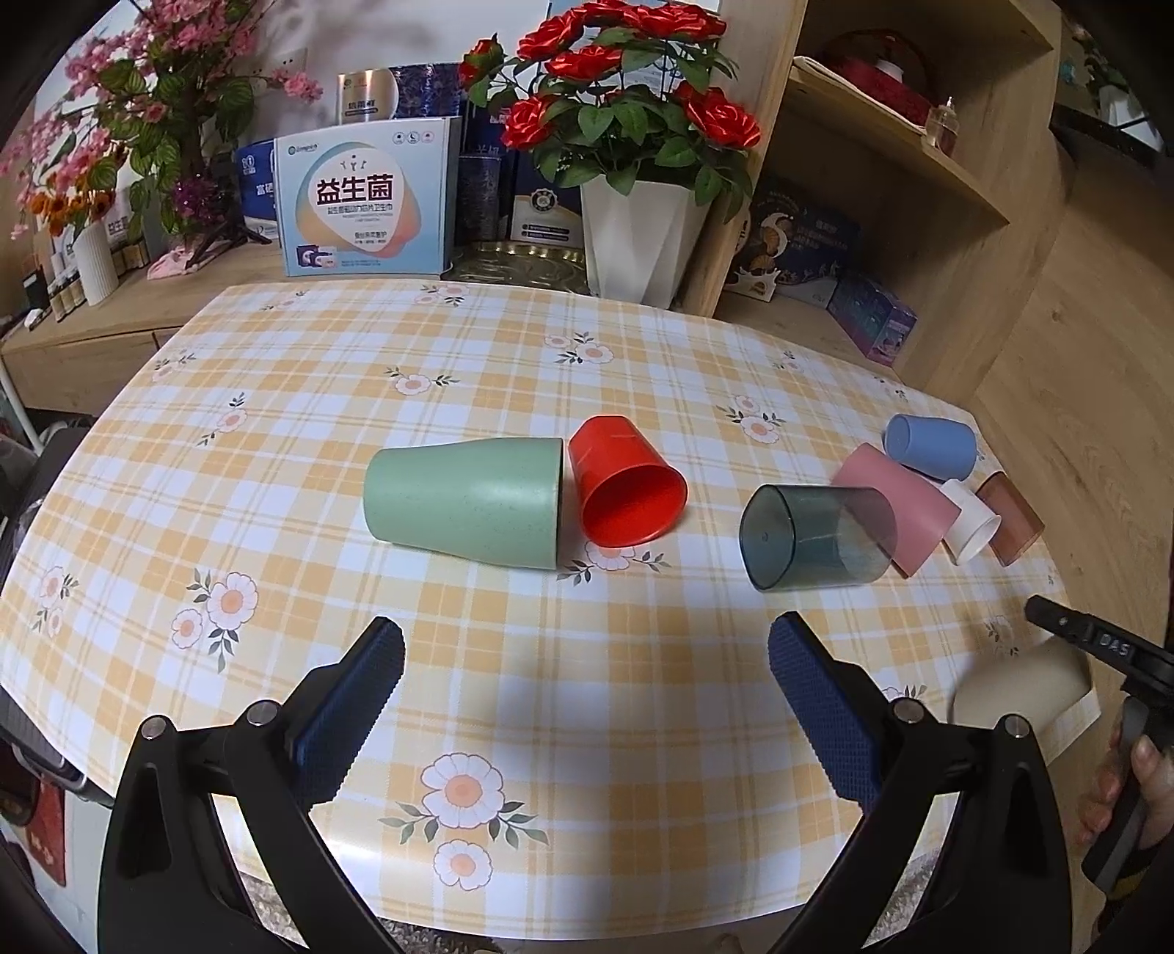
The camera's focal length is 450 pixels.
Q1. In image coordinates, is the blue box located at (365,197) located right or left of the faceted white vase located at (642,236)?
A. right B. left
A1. B

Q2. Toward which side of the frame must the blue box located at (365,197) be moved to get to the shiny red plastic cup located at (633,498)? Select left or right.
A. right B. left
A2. A

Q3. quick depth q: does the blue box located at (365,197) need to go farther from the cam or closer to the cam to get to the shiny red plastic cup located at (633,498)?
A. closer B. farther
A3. A

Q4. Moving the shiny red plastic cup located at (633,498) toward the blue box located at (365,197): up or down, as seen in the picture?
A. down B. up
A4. B

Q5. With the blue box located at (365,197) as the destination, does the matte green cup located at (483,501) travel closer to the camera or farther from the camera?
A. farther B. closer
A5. A

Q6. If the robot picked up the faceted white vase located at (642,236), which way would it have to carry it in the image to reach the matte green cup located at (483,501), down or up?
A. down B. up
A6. A

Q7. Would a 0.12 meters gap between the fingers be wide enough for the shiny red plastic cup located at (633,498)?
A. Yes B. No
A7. A

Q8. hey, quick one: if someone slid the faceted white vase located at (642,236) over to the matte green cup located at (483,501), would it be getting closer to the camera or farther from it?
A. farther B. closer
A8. B

